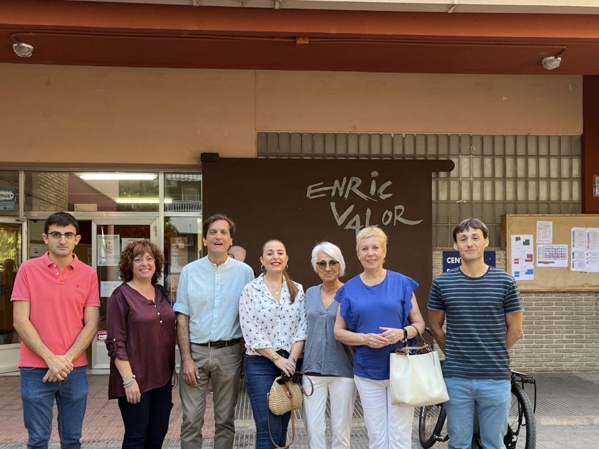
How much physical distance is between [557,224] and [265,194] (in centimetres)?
425

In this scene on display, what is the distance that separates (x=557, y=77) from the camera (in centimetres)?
905

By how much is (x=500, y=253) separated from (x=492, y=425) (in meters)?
5.36

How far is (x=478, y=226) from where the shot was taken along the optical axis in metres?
3.85

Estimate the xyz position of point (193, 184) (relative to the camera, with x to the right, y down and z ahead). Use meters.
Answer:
(-1.56, -0.59, 8.87)

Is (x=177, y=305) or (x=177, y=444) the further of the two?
(x=177, y=444)

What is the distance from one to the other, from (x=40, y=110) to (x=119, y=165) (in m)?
1.34

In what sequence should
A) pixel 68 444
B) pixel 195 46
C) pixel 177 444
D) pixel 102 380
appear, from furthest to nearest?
pixel 102 380 > pixel 195 46 > pixel 177 444 > pixel 68 444

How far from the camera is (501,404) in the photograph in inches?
148

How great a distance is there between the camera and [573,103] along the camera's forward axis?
356 inches

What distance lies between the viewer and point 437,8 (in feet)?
20.5

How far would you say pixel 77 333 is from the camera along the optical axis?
12.8 feet

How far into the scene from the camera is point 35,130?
27.8 feet

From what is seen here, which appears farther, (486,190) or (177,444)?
(486,190)

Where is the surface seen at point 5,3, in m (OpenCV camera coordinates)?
(-2.93, -2.21, 6.04)

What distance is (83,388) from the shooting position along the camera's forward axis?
12.9 feet

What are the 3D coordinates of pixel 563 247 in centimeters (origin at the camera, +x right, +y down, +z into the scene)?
(383, 33, 874)

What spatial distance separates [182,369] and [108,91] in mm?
5667

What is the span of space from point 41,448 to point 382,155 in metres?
6.32

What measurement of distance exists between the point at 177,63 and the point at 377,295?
15.2 feet

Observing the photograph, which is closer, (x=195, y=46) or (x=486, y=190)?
(x=195, y=46)

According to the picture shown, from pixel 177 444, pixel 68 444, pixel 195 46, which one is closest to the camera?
pixel 68 444

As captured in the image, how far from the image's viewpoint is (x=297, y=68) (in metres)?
7.57
